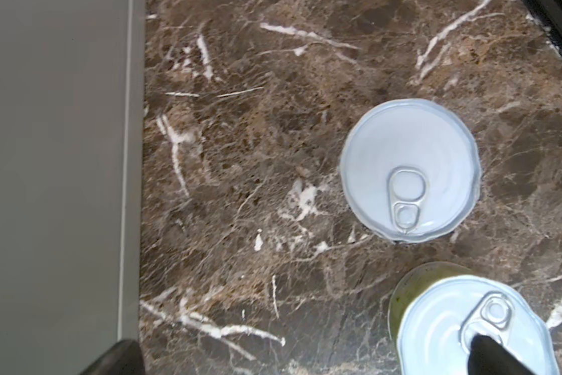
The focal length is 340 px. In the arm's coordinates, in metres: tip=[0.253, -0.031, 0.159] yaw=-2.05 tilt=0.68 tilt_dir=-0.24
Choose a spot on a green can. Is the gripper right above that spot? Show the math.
Green can: at (448, 335)
Spot straight below the gripper: (340, 281)
Error right in the image: about 0.058 m
Error up in the image: about -0.016 m
Image right, in the arm's axes = (cos(yaw), sin(yaw)) = (cos(-2.05), sin(-2.05)) = (-0.461, -0.887)
Image up, in the arm's axes = (-sin(yaw), cos(yaw)) = (0.887, -0.461)
Move = error right * image right + error up * image up = 0.058 * (-0.461, -0.887) + (-0.016) * (0.887, -0.461) = (-0.041, -0.044) m
New position = tip + move = (0.253, -0.031) + (-0.041, -0.044) = (0.212, -0.075) m
Distance to move = sqrt((-0.041)^2 + (-0.044)^2) = 0.060 m
Lined up (within 0.02 m)? 0.060 >= 0.02, so no
